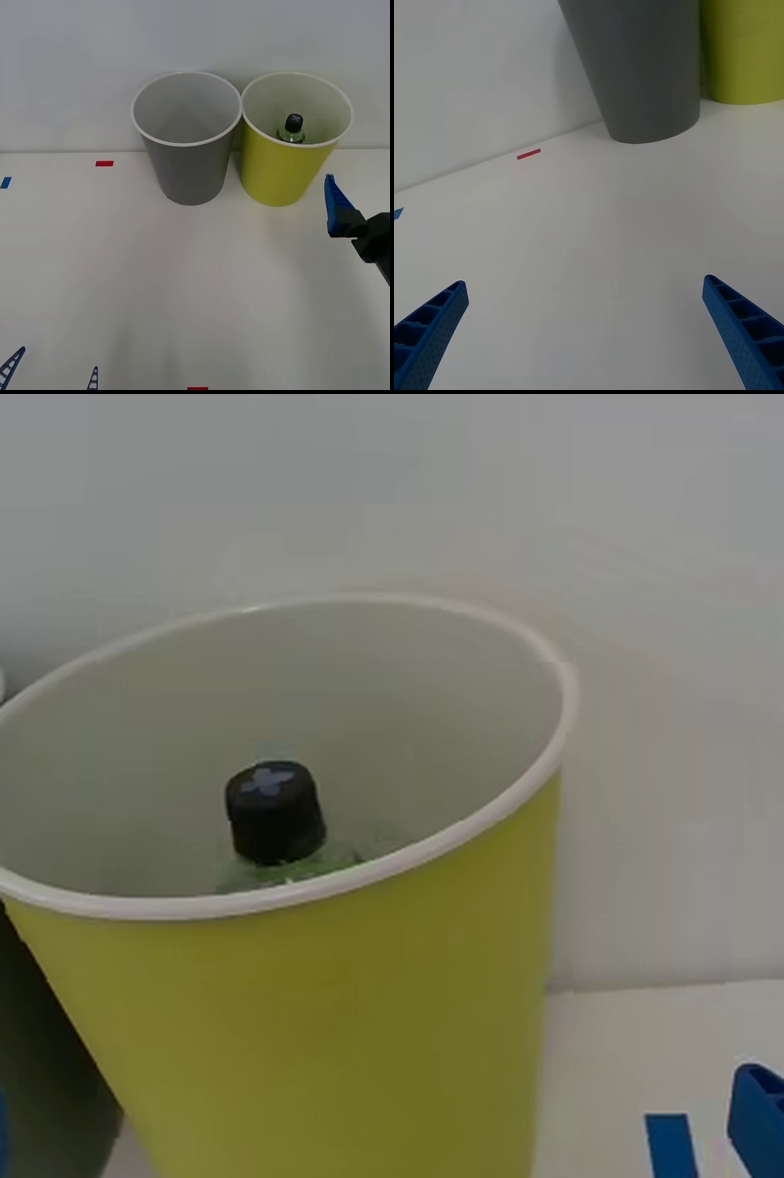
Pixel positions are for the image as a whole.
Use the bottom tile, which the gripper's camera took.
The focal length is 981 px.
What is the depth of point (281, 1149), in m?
0.311
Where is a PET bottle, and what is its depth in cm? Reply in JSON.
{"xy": [274, 826], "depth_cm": 30.1}
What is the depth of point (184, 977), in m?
0.255
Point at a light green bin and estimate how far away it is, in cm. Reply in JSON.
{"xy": [313, 1069], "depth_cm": 28.4}
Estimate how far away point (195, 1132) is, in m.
0.315
